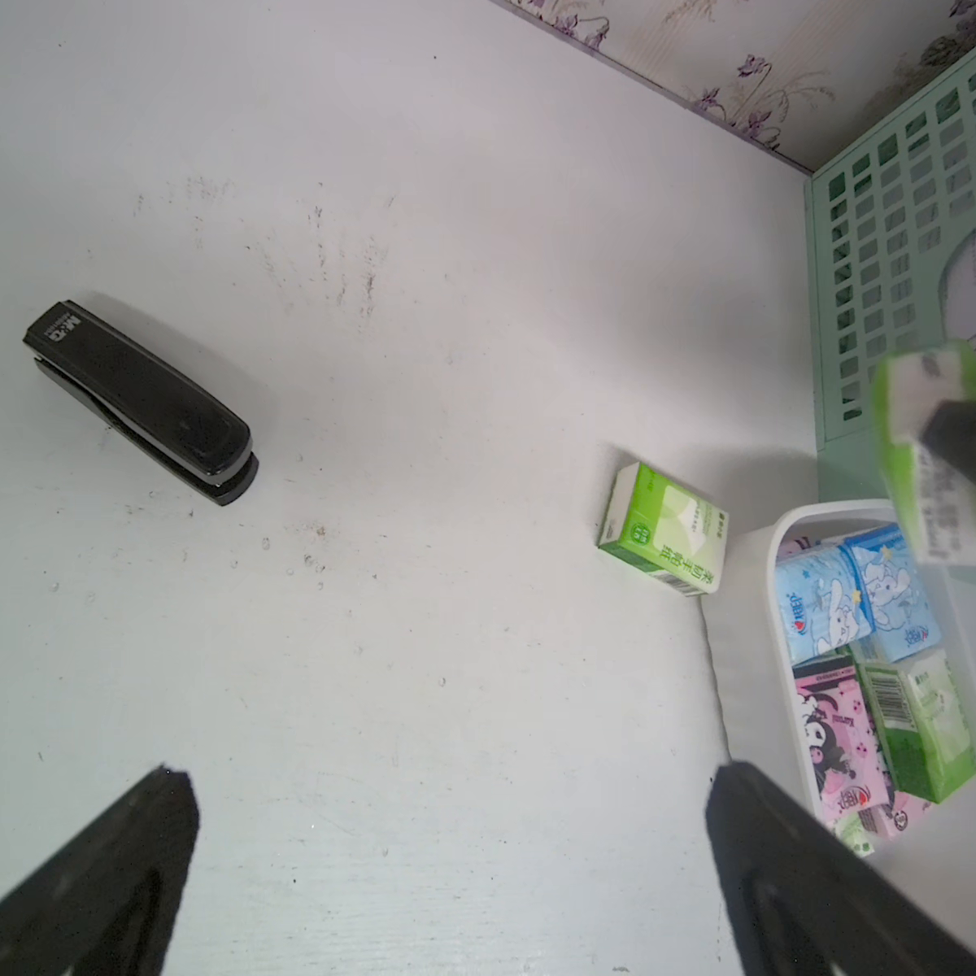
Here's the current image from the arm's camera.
[request] How far do the fingertips need to slide left or right to match up with the storage box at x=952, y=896? Spell it out.
[reply] right: thirty-one centimetres
[request] Straight-line distance, gripper fingertips to the lifted green pack at x=942, y=514? Spell it out.
[reply] twenty-one centimetres
[request] How far should I advance the hand so its fingertips are level with the loose green pack at x=664, y=528? Spell it out.
[reply] twenty-two centimetres
[request] Forward distance along the tool axis, fingertips to the light blue packs? Spell it out.
[reply] twenty-one centimetres
[request] Are the jaws nearer the pink pack at x=837, y=742 or the black stapler?
[reply] the black stapler
[request] If we only count the gripper's forward direction, how far is the storage box from the fingertips? Spell it out.
[reply] thirteen centimetres
[request] left/right distance from the fingertips to the light blue packs
Spell it out.
[reply] right: twenty-four centimetres
[request] Given the wrist camera frame, should the end effector be moved up or down to point directly at the storage box?
[reply] down
